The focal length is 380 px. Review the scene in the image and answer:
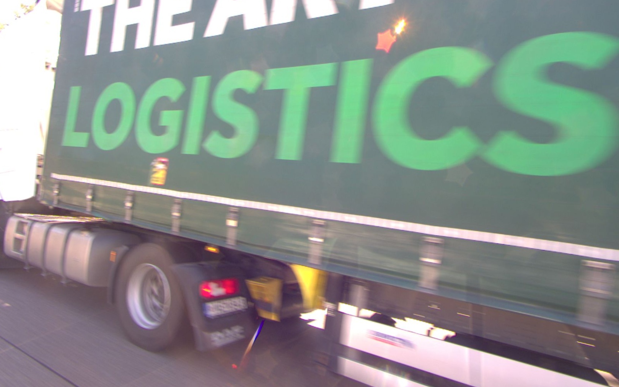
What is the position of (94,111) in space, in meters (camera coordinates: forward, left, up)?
(4.13, 2.34, 0.85)

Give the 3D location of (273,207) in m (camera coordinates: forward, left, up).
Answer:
(2.81, 0.26, -0.10)

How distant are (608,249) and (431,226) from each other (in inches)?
31.6

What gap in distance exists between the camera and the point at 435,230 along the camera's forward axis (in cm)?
215

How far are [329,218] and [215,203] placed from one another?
3.52 ft

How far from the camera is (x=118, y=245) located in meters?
3.89

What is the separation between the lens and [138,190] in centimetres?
362

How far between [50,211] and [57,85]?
4.93ft

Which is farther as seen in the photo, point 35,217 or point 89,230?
point 35,217

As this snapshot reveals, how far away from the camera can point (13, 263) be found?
5.00 meters

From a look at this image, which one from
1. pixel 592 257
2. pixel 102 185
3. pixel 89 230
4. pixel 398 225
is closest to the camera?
pixel 592 257

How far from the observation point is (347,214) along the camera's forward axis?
2448 mm

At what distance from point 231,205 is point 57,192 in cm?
278

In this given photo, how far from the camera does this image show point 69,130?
4.45 m

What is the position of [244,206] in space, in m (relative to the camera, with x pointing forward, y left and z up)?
(2.96, 0.51, -0.10)

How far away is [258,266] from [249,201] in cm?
59

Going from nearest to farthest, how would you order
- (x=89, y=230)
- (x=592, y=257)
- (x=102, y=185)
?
(x=592, y=257) → (x=102, y=185) → (x=89, y=230)

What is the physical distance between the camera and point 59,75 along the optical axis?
15.4 feet

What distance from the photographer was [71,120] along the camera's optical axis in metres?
4.44

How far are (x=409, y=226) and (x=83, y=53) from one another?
4277 mm

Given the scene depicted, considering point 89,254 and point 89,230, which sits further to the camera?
point 89,230

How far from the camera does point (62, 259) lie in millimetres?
4399
